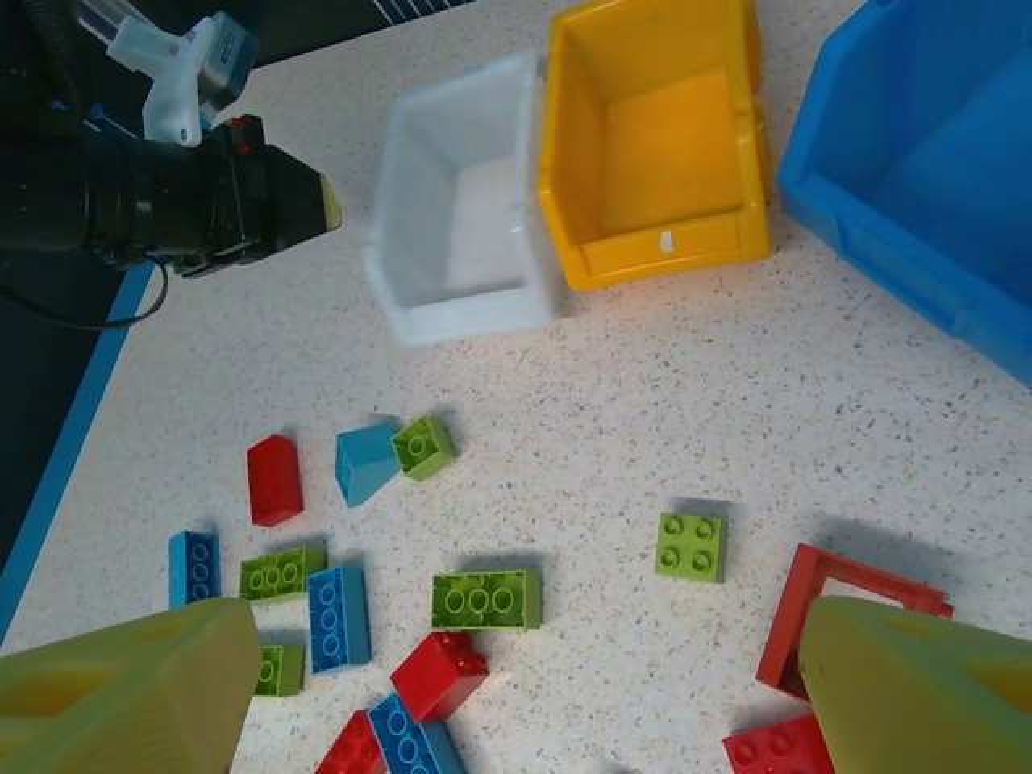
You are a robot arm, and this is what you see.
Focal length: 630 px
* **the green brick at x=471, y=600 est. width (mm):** 30
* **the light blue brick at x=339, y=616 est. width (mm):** 39
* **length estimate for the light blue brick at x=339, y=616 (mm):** 64
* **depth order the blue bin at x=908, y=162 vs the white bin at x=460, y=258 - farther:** white bin
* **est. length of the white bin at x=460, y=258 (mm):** 182
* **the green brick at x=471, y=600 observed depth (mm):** 365
